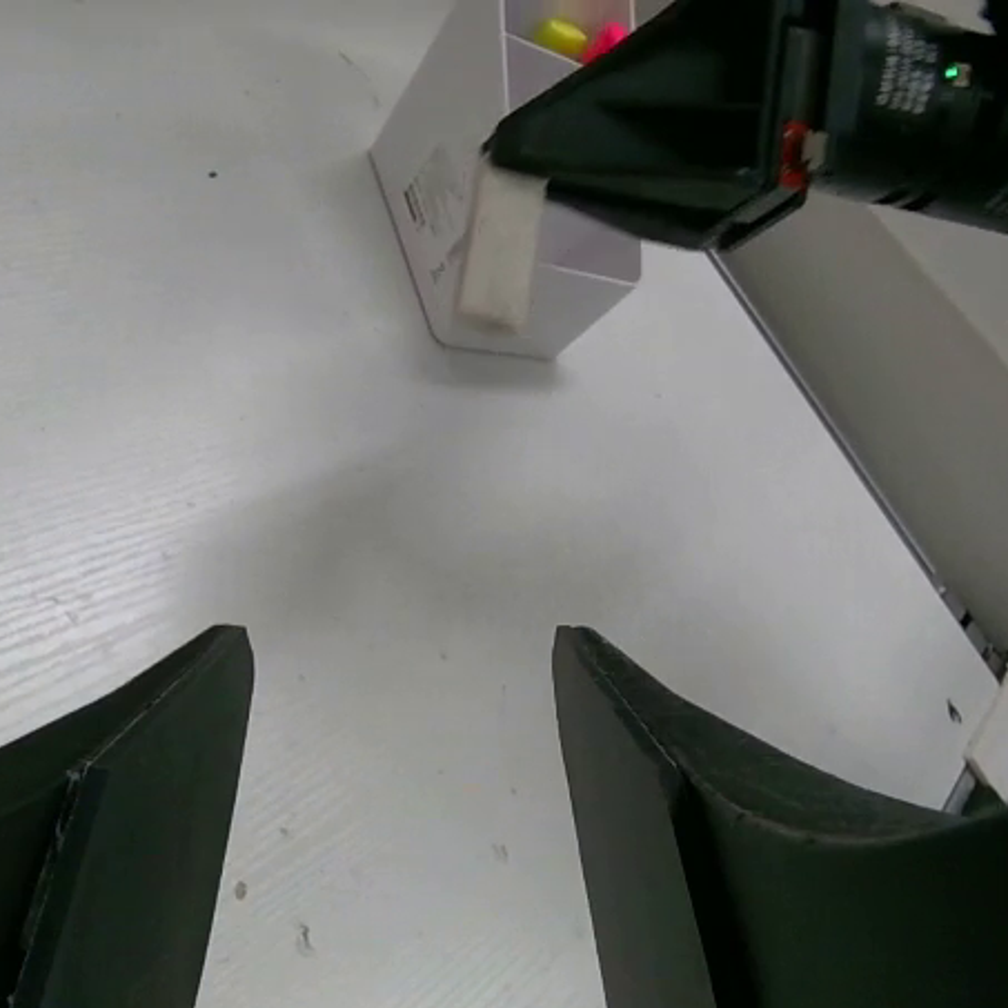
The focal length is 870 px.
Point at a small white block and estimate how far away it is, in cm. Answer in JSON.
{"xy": [495, 248], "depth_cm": 26.0}
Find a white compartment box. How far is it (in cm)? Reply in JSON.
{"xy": [581, 250], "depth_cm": 48.8}
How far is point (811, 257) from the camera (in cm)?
69.7
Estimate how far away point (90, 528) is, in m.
0.312
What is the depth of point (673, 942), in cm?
7.5
